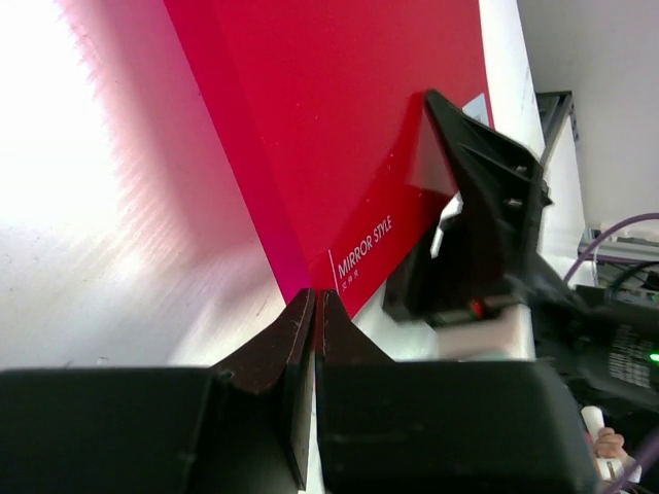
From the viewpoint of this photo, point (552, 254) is 65.0 centimetres away.
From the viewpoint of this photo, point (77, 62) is 13.8 centimetres away.
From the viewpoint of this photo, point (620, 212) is 71.8 centimetres away.
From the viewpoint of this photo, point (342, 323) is 10.6 centimetres away.
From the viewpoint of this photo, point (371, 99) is 17.0 centimetres away.
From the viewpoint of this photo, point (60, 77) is 13.6 centimetres away.
